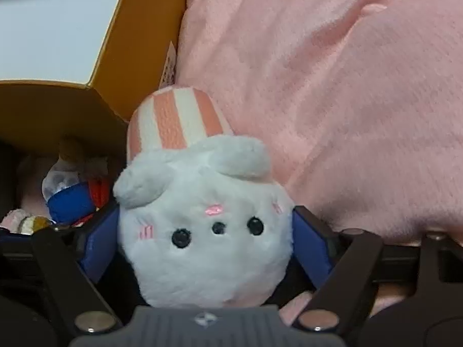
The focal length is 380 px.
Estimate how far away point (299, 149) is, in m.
0.160
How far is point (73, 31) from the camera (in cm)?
34.4
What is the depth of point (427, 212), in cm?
8.8
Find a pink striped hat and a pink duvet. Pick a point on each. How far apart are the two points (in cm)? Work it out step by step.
Pink striped hat: at (171, 120), depth ~ 14.8 cm
Pink duvet: at (393, 23), depth ~ 14.1 cm
Gap in the image plane ~ 9.9 cm
Depth gap = 14.8 - 14.1 = 0.7 cm
Distance = sqrt(gap in the image plane**2 + depth gap**2) = sqrt(9.9**2 + 0.7**2) = 9.9 cm
